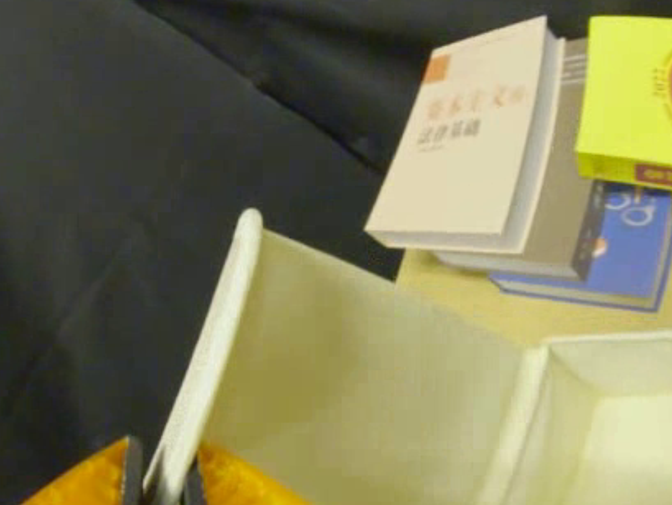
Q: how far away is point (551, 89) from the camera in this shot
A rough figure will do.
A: Roughly 46 centimeters
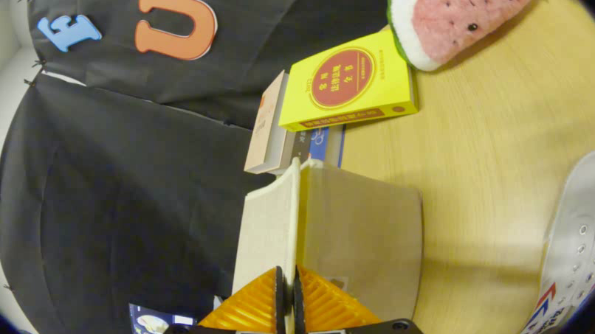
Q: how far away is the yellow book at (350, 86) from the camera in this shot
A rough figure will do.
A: Roughly 36 centimeters
